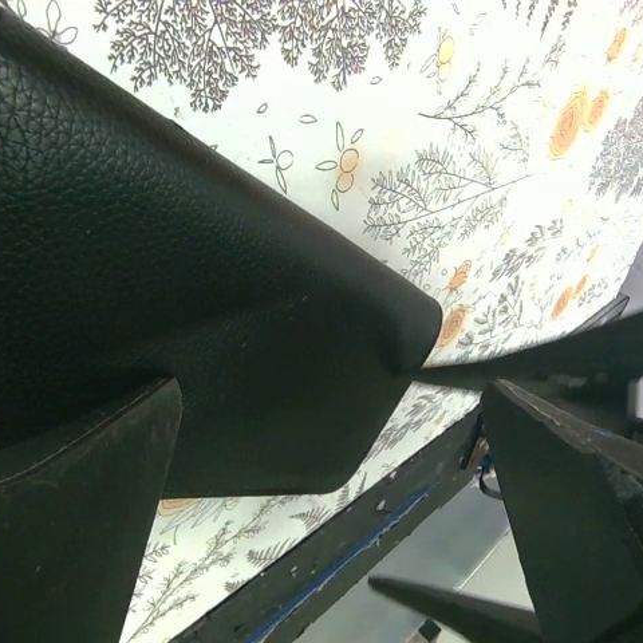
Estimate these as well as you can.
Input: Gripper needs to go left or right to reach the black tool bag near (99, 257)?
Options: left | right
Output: left
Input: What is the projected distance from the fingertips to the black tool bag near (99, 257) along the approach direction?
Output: 9 millimeters
